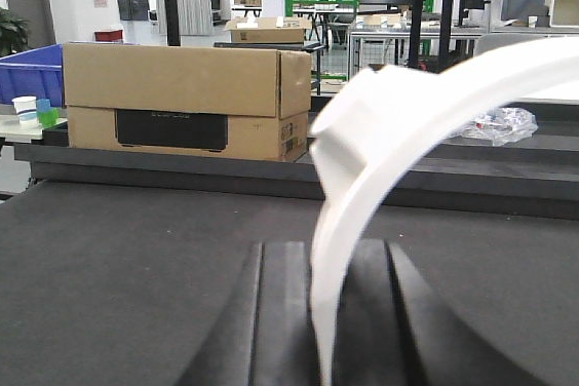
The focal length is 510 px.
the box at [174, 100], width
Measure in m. It's about 0.224 meters across.
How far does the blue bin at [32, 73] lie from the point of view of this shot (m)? Close to 1.923 meters.
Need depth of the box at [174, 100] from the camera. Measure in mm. The camera is 1054 millimeters from the box at [174, 100].
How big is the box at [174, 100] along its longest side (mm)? My estimate is 521 millimeters.
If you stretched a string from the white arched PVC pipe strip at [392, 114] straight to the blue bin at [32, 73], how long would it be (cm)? They're about 216.1 centimeters apart.
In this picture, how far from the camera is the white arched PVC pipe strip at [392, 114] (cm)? Depth: 8.3 centimeters.
